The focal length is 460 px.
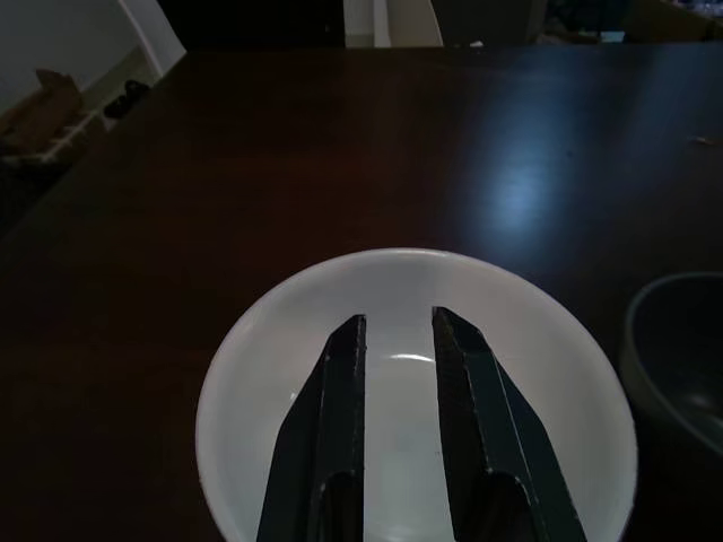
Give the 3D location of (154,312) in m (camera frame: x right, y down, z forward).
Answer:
(-0.123, 0.025, 0.269)

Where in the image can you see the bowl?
(542, 394)

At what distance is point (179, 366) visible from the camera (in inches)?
9.35

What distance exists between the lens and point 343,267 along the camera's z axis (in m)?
0.218

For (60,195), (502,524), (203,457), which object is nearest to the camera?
(502,524)

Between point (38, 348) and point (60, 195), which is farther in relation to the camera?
point (60, 195)

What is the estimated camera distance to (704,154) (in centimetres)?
37.6

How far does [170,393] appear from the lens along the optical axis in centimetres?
22.5

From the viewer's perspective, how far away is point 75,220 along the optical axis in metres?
0.344

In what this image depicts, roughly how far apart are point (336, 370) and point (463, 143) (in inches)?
14.23

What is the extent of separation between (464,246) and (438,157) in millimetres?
120

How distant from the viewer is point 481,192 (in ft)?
1.142

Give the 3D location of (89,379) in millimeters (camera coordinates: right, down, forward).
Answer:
(-142, 57, 236)

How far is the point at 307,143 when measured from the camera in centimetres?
41.9

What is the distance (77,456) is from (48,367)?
0.208 feet

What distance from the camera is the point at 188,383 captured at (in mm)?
229

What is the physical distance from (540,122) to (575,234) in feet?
0.555

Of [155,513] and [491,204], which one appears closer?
[155,513]
